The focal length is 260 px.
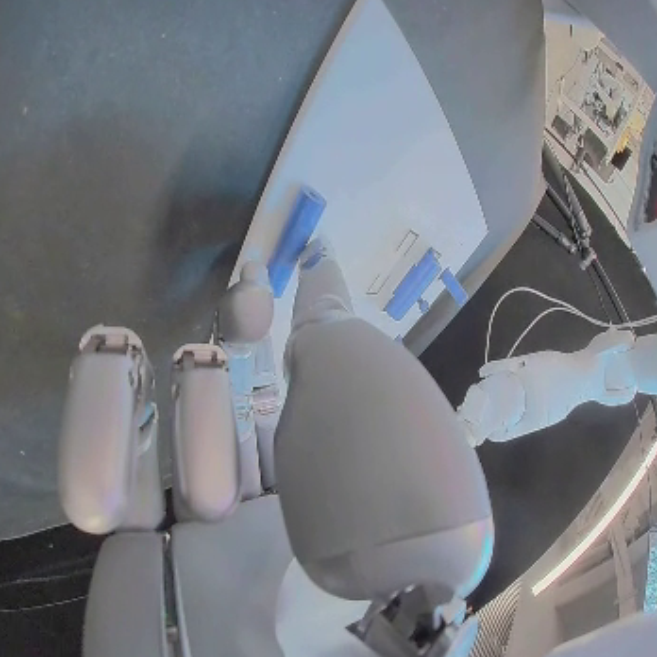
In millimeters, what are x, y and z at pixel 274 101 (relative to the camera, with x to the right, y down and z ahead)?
(-19, -71, 83)

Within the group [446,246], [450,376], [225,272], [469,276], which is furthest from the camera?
[450,376]

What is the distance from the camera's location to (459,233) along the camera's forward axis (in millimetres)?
281

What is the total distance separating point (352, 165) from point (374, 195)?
0.031 meters

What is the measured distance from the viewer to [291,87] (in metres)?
0.083

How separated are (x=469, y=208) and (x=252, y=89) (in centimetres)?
26.2

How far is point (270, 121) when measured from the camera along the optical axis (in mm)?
88

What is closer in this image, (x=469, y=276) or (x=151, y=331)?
(x=151, y=331)

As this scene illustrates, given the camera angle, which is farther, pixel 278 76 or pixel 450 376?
pixel 450 376

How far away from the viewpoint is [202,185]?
89 mm

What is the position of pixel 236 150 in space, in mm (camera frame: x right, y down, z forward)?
(-35, -58, 88)

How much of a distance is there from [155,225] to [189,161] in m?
0.026

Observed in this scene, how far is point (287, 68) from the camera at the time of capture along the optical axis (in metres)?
0.077

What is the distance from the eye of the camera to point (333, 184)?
12.6cm

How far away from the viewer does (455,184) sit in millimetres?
201

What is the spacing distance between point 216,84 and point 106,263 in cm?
7.2

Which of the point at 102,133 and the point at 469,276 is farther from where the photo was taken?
the point at 469,276

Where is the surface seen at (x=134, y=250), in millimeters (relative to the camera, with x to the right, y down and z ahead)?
(-80, -27, 85)

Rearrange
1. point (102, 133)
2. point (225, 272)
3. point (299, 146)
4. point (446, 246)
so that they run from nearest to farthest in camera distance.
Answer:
point (102, 133), point (299, 146), point (225, 272), point (446, 246)

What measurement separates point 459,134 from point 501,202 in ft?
0.746

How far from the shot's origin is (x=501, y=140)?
0.203 metres

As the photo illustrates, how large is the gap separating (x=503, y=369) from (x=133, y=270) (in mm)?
516

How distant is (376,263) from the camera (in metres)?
0.200
